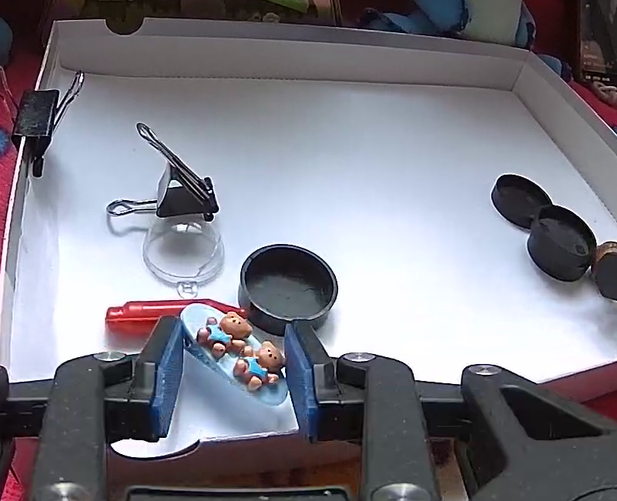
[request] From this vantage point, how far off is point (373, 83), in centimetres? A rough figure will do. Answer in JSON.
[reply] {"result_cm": 33}
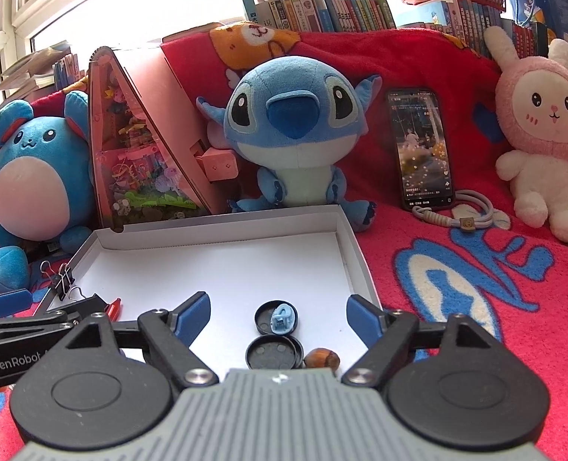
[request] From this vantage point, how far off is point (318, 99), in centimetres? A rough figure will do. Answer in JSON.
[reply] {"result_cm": 23}
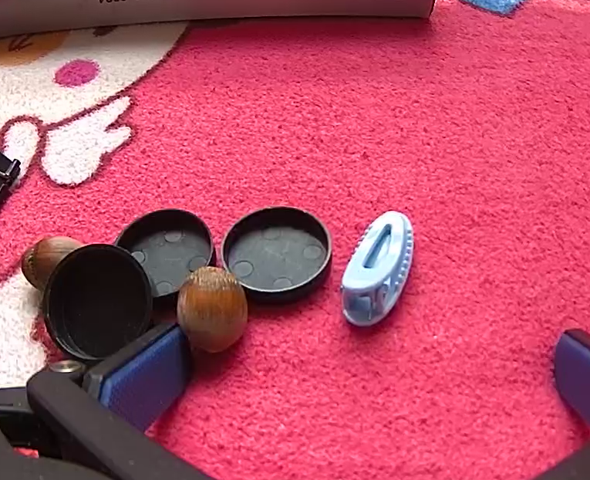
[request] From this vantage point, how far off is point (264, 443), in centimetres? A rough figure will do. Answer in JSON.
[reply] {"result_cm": 14}
